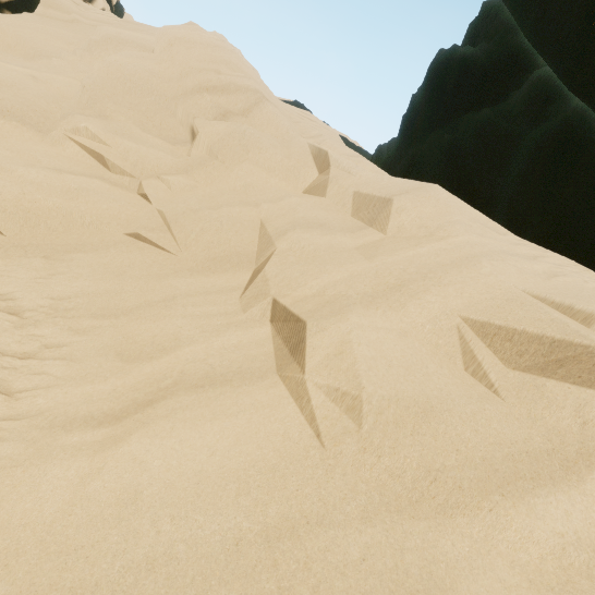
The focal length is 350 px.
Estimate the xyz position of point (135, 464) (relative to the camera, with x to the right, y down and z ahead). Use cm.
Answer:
(-93, 96, 198)

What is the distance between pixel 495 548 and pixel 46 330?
3.60 meters

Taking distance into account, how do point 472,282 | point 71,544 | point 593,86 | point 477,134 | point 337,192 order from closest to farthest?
point 71,544, point 472,282, point 337,192, point 593,86, point 477,134

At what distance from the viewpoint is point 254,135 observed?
502cm

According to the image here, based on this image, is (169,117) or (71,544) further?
(169,117)

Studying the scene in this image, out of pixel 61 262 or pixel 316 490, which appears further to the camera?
pixel 61 262

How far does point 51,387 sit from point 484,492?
116 inches

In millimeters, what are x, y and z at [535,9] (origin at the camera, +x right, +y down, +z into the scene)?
(4053, -4927, 6042)

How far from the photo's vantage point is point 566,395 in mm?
1972

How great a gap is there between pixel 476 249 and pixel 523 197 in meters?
8.08

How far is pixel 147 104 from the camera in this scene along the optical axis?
5.57 metres

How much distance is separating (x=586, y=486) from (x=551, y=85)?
35.0ft

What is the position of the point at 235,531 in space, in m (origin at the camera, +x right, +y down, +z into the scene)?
(-0.30, 1.14, 1.71)

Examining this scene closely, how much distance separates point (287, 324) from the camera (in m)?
2.76

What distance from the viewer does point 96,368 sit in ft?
9.30

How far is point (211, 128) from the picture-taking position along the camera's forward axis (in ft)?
16.9

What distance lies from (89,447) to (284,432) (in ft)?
4.08

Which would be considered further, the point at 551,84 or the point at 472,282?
the point at 551,84

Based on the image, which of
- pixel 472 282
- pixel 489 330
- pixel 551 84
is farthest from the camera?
pixel 551 84

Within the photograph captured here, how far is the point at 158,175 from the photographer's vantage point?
16.1ft

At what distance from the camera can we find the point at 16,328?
304 centimetres

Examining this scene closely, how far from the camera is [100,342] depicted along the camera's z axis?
306cm

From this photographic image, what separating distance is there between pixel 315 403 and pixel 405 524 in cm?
73
